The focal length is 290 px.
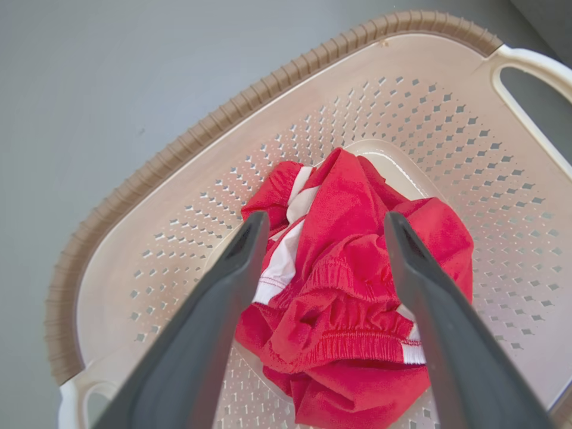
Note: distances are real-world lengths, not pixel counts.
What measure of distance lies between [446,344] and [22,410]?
348mm

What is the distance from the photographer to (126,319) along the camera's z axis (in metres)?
0.17

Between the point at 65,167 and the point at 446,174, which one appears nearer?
the point at 446,174

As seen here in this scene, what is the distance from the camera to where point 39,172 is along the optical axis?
0.27m

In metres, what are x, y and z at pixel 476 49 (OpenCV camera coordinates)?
(0.106, -0.092, 0.146)

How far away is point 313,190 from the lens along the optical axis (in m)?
0.19

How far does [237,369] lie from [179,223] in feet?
0.41

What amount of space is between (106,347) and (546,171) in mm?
269

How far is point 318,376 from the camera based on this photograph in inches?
6.74

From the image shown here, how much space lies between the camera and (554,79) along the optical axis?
4.98 inches

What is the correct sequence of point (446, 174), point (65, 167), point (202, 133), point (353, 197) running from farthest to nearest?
point (65, 167) > point (446, 174) > point (353, 197) > point (202, 133)

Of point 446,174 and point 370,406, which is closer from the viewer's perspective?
point 370,406

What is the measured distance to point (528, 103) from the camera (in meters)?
0.29

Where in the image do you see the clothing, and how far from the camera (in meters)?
(347, 280), 0.150 meters

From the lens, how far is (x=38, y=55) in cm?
28.2

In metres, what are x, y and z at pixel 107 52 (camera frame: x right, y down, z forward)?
(-0.172, -0.156, 0.285)

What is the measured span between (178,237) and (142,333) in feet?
0.20

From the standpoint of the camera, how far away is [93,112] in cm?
27.9
